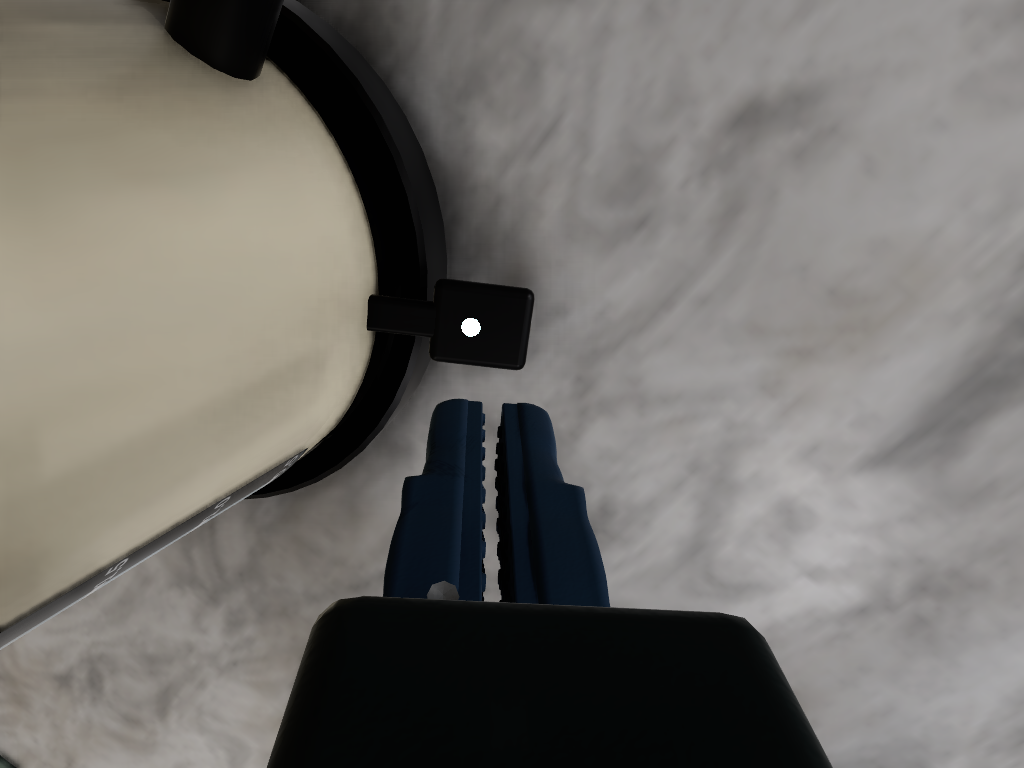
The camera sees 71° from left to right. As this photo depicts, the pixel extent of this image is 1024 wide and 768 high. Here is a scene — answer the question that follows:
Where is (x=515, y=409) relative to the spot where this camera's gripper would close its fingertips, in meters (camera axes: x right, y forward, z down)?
(0.006, -0.007, -0.006)

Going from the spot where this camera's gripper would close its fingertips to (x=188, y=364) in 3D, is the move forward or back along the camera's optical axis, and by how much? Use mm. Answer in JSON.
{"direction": "back", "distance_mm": 24}

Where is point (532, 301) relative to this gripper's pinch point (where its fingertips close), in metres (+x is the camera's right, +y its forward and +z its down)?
(0.011, 0.043, -0.036)

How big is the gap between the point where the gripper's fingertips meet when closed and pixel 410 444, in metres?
0.107

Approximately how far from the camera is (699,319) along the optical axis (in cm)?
22.9

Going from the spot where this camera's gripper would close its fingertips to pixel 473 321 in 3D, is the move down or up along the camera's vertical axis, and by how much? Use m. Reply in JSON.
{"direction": "up", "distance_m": 0.030}

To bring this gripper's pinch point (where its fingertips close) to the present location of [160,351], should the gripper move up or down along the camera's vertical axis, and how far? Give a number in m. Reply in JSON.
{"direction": "up", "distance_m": 0.018}

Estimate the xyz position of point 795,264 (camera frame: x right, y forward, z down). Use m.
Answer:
(0.086, 0.217, -0.036)

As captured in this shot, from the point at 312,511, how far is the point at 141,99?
7.11 inches

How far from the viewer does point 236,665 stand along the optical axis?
1.083 feet

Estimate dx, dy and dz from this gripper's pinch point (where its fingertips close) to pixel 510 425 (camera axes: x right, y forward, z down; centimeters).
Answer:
(0.5, -1.5, -0.3)

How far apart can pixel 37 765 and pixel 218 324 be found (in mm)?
383

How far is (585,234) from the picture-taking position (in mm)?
228

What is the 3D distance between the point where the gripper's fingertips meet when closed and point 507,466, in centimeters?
3.3

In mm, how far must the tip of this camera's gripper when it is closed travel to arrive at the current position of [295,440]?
66

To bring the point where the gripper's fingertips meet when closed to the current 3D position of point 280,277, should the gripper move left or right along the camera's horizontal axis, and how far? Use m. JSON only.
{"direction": "left", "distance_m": 0.050}

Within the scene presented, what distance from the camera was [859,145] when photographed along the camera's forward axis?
202mm

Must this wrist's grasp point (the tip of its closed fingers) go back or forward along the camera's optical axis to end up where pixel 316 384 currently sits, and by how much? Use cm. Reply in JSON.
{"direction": "forward", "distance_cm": 2.7}

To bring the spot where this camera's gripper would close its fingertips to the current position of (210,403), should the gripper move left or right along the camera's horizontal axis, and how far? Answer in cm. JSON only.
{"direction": "left", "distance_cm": 6.0}

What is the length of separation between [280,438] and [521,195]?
106 mm
